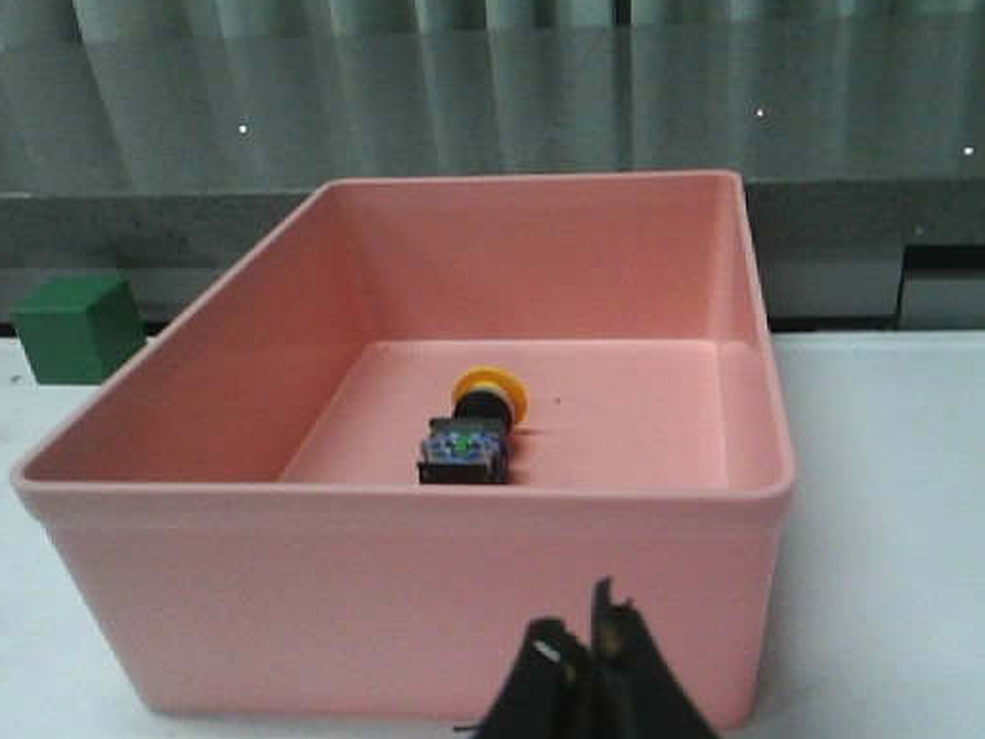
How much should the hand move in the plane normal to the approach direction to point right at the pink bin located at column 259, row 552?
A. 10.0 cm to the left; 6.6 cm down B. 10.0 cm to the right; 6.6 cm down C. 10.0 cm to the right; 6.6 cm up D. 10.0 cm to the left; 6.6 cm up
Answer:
A
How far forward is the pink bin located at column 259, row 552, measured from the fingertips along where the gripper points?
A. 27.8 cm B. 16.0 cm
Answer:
B
